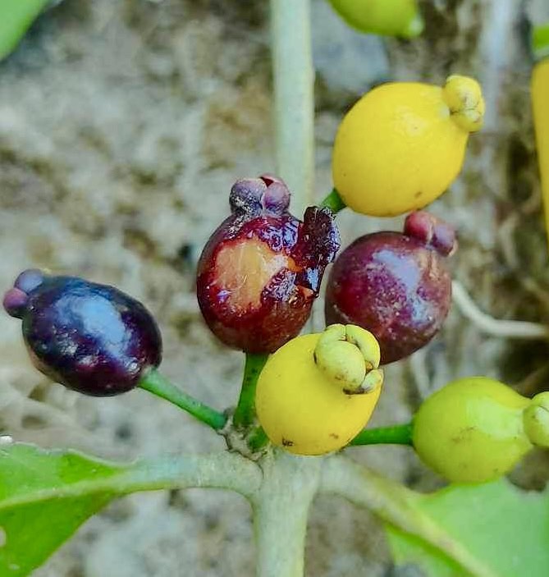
<question>How long is the pale yellow fruit located at (404, 144), measured along its longest visible side?</question>
<answer>around 1.5 cm</answer>
<question>Measure the width of the pale yellow fruit located at (404, 144) from the image.</question>
<answer>around 1.1 cm</answer>
<question>Would you mind estimating how wide the dark red fruit located at (264, 266) is?</question>
<answer>around 1.0 cm</answer>
<question>What's the 3D distance the pale yellow fruit located at (404, 144) to the dark red fruit located at (264, 266)?</question>
<answer>around 1.8 cm</answer>
